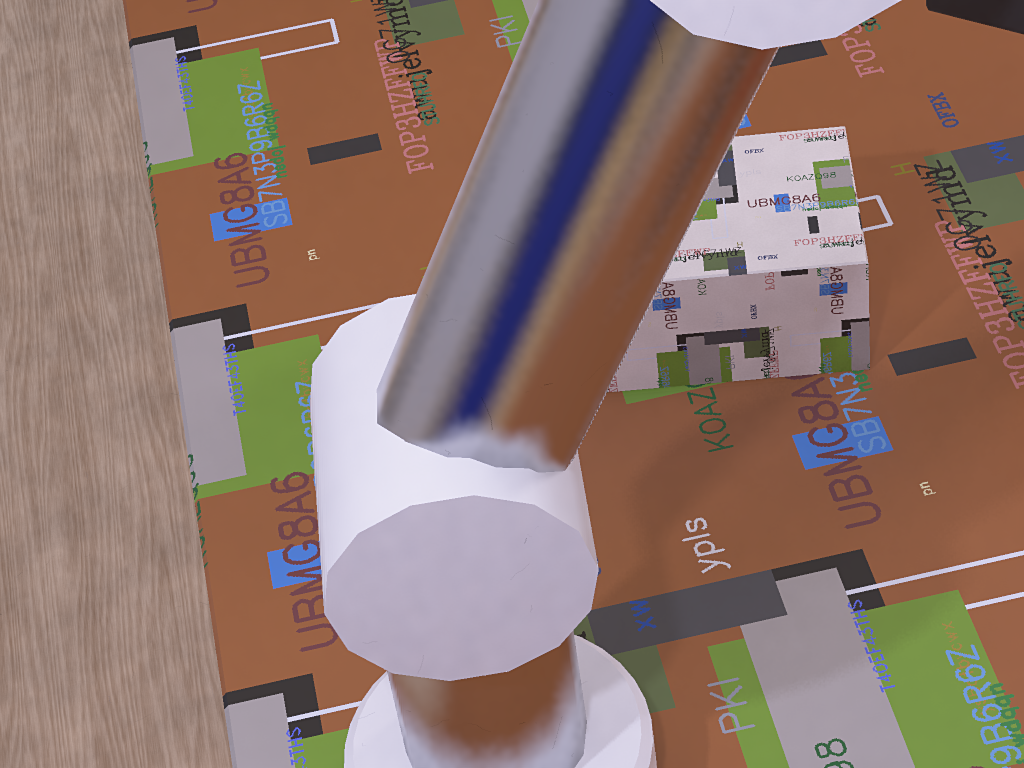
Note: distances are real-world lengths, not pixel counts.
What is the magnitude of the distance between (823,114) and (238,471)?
0.344 m

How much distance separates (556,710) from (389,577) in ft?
0.396

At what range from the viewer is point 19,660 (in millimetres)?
2259

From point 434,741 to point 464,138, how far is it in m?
0.432

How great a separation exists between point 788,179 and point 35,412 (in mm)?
1542

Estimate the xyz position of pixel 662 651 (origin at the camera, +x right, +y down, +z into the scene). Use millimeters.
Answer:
(60, 106, 979)

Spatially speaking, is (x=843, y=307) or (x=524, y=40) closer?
(x=524, y=40)

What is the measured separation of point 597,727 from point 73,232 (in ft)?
6.130

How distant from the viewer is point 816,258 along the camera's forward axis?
3.403 feet

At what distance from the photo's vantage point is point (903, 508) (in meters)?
1.018

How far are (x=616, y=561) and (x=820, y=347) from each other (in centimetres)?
13.7

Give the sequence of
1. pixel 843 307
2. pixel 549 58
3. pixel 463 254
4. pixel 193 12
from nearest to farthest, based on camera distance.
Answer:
pixel 549 58 → pixel 463 254 → pixel 843 307 → pixel 193 12

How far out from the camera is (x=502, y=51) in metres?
1.270

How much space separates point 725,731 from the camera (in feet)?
3.108

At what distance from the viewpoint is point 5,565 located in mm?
2345

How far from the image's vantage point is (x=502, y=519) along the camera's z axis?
76.3 cm

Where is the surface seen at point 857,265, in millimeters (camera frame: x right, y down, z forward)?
(144, -50, 1033)

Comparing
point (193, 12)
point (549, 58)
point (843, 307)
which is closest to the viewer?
point (549, 58)

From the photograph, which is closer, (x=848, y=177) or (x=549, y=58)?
(x=549, y=58)

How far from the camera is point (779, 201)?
1066 millimetres

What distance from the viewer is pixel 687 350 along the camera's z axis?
1.067m

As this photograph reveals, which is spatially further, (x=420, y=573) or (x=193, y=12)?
(x=193, y=12)

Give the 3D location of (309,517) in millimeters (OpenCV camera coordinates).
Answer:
(-86, 57, 1052)
